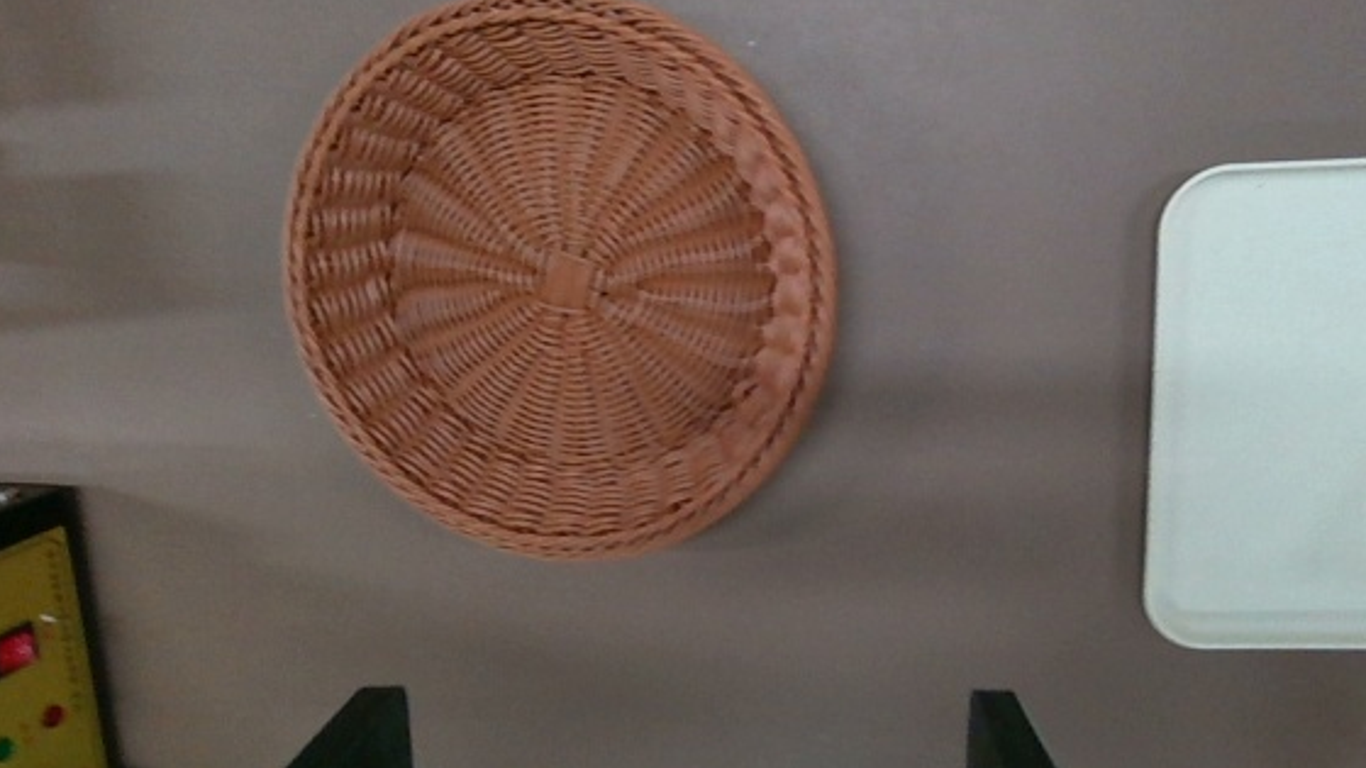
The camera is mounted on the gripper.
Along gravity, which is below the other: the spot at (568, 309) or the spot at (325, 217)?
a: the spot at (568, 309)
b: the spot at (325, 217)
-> a: the spot at (568, 309)
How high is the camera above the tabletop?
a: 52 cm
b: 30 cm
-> a: 52 cm
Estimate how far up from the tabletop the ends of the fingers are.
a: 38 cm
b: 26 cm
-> a: 38 cm
